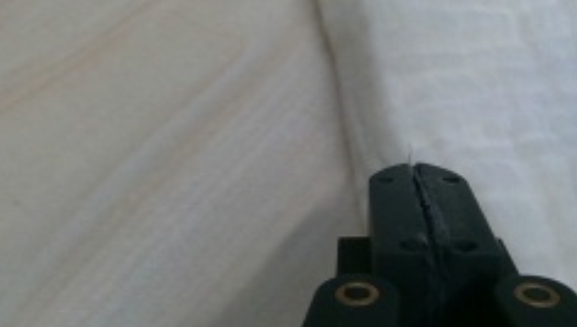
- How much distance separates the camera from the point at 275,106?
- about 0.131m
- I want to know how far the point at 253,179 is from the point at 96,81.
- about 0.046m
- What distance is the point at 563,264 from the camera at?
- about 0.092m
- From the point at 243,113, how far is the point at 253,113?
- about 0.002m
- What's the distance from my viewpoint to the point at 253,179?
- about 0.124m
- Report the depth value at the point at 253,113.
- about 0.131m
- What's the distance from my viewpoint to the point at 96,81?
- about 0.137m
